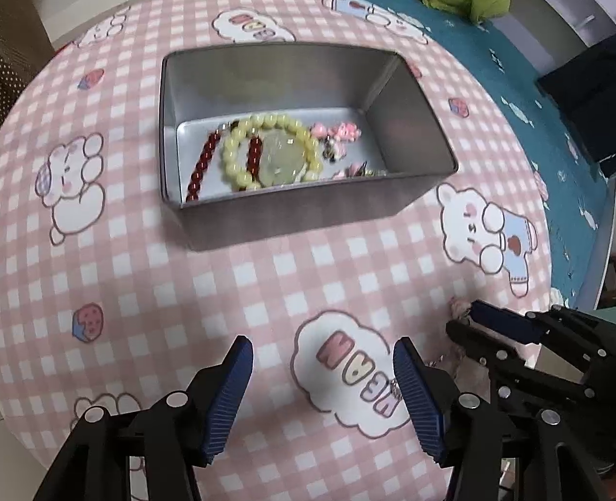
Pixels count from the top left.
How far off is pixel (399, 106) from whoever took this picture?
173 mm
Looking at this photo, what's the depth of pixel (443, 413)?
65 mm
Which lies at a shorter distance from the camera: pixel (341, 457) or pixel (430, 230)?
Pixel (341, 457)
